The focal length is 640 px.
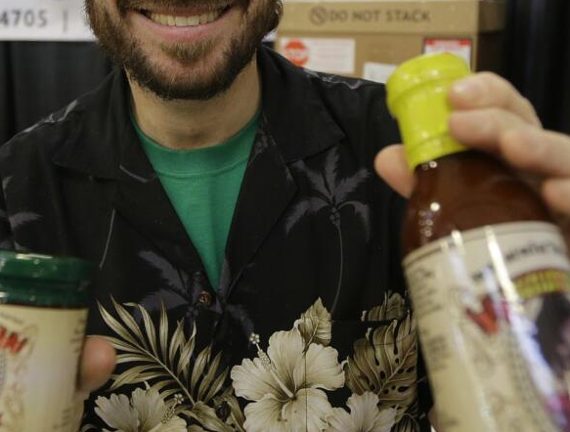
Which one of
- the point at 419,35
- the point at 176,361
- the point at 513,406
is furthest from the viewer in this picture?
the point at 419,35

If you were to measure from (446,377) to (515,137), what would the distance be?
0.18 meters

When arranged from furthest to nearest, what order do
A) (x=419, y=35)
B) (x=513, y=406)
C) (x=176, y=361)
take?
(x=419, y=35), (x=176, y=361), (x=513, y=406)

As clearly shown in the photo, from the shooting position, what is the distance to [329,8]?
2.09m

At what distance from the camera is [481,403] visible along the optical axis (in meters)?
0.46

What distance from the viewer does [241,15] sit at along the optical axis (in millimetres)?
805

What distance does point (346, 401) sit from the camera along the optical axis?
0.80 meters

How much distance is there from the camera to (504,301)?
0.46m

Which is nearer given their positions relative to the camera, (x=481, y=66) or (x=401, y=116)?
(x=401, y=116)

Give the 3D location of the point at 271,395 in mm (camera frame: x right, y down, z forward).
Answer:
(-18, 211, 787)

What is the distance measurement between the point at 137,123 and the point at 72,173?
116mm

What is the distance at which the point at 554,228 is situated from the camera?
0.50 m

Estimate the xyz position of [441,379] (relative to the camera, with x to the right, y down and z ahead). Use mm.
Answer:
(113, 117, 482)

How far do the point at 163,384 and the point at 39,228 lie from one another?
252 mm

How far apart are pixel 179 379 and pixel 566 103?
161 centimetres

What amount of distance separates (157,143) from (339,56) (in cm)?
138

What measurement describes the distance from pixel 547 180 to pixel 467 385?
192mm

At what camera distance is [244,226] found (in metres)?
0.79

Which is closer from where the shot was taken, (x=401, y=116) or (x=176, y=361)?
(x=401, y=116)

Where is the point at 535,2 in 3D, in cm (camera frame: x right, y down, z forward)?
(81, -69, 203)

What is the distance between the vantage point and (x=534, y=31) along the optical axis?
6.77 ft

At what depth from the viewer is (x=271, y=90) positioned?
0.88 metres

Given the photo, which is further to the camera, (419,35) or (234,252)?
(419,35)
